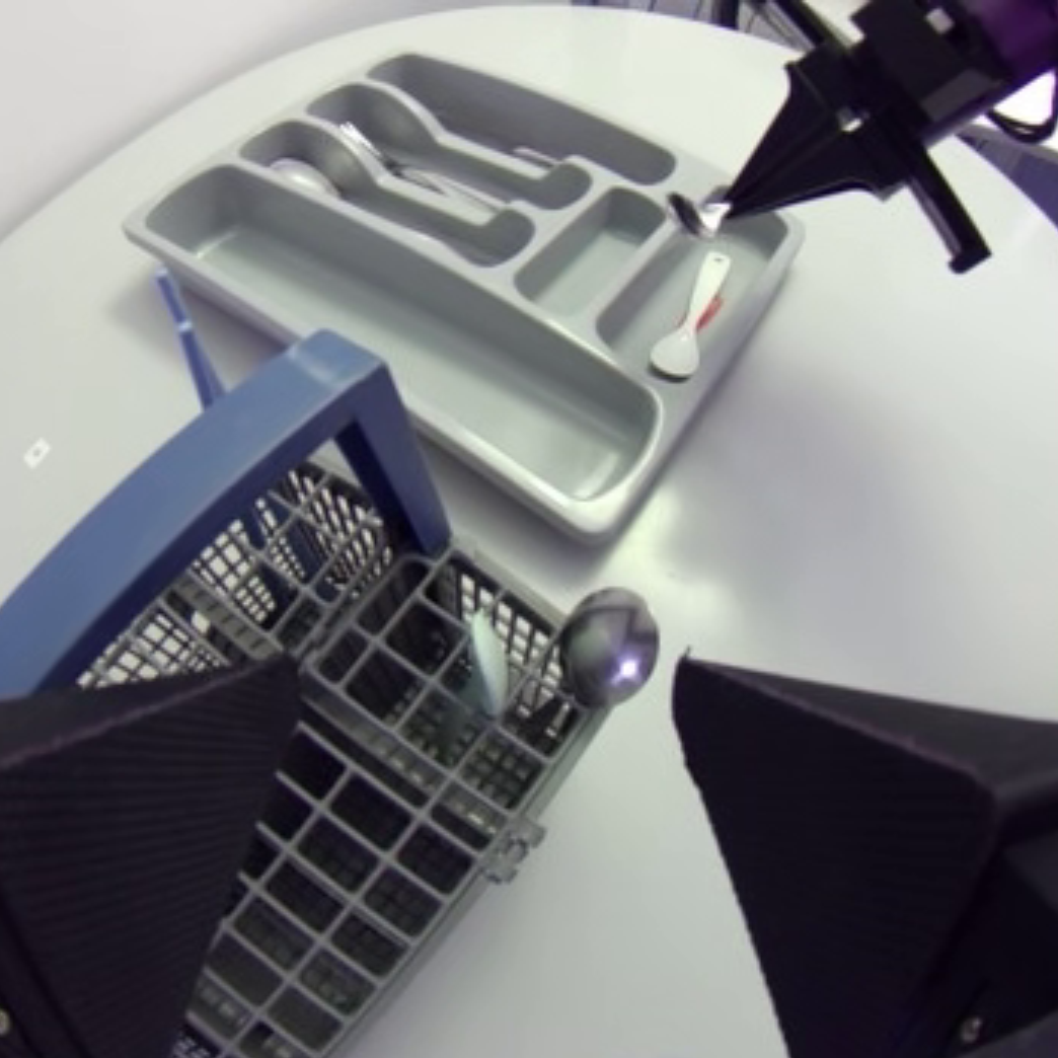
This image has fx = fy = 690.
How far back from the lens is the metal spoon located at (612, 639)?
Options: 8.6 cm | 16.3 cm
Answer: 16.3 cm
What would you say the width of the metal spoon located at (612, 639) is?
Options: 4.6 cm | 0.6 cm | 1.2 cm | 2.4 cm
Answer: 2.4 cm
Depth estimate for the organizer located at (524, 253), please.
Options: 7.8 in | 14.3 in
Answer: 14.3 in
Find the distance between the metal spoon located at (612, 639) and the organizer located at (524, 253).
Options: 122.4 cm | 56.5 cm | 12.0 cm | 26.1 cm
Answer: 26.1 cm
